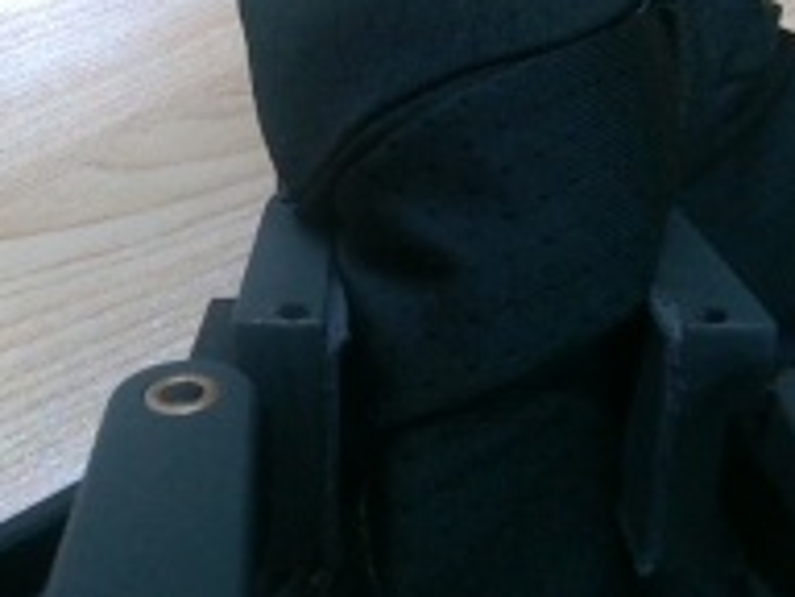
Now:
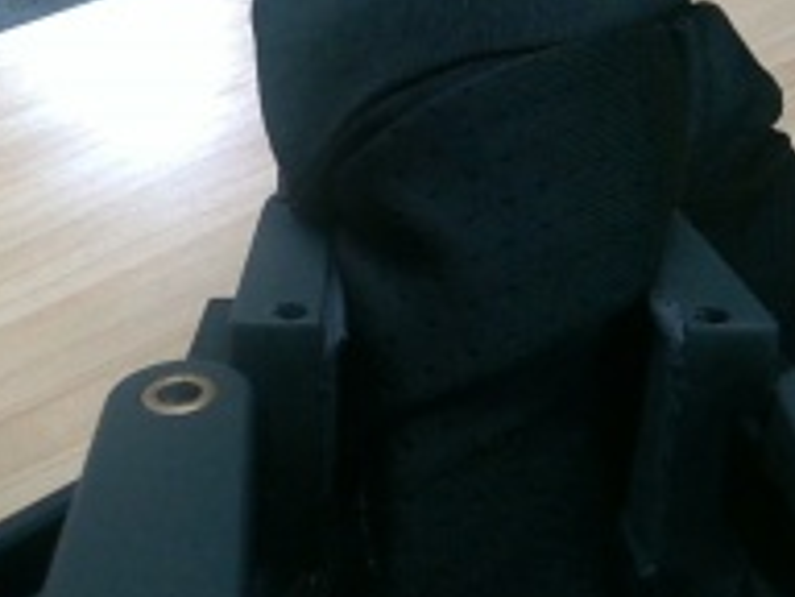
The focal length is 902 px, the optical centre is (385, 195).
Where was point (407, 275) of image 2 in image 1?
on the gripper
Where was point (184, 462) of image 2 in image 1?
on the gripper
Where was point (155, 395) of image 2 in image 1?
on the gripper
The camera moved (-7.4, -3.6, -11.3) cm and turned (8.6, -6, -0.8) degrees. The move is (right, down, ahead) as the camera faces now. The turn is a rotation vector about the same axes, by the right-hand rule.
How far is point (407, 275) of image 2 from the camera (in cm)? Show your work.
Match in image 1: it moves with the camera, so can't triangulate
Depth: about 8.2 cm
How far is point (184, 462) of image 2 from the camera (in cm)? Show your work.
Match in image 1: it moves with the camera, so can't triangulate
Depth: about 6.3 cm
